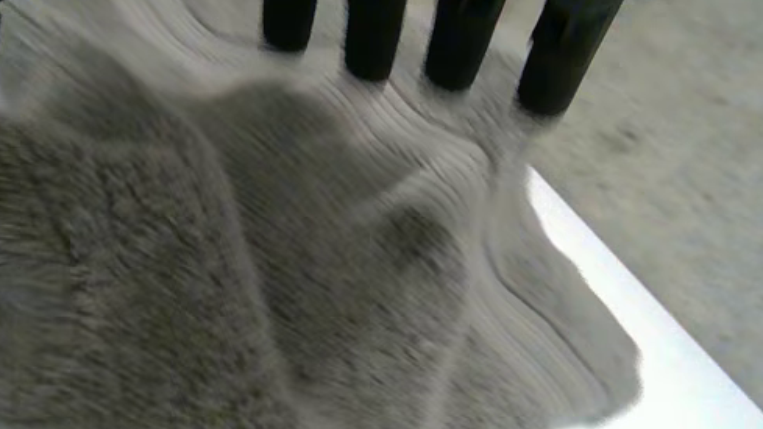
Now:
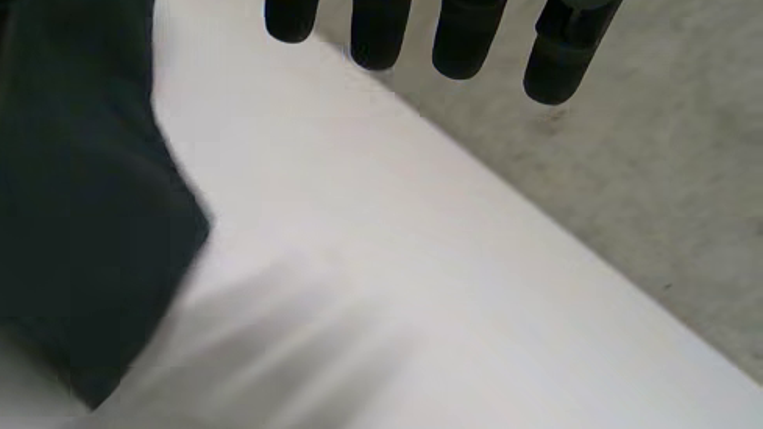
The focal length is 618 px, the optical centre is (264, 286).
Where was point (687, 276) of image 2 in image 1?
[746, 329]
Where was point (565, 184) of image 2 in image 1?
[627, 210]
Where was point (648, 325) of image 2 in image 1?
[701, 374]
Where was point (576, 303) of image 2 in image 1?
[633, 336]
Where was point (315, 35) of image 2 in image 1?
hidden
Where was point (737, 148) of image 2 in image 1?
out of view
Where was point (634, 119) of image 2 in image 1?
[718, 148]
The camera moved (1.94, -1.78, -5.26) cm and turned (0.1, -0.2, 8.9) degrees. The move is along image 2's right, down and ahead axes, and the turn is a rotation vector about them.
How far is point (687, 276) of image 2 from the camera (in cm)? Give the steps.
In image 1: (746, 329)
Lens distortion: too large to triangulate
Estimated depth ≈ 57.9 cm
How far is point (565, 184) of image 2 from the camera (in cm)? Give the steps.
In image 1: (627, 210)
Lens distortion: small
Without the rotation = (627, 210) rotated by (-0.1, 0.2, -8.9) degrees = (614, 155)
Disparity in x = 614 - 565 = 49 px
Pixels from centre = 614 - 264 = 350 px
Depth = (focal length · move right - pixels from centre · move ahead) / disparity = (618 · 1.94 - 350 · (-5.26)) / 49 = (1198.92 - (-1841)) / 49 = 3039.92 / 49 = 62.0 cm
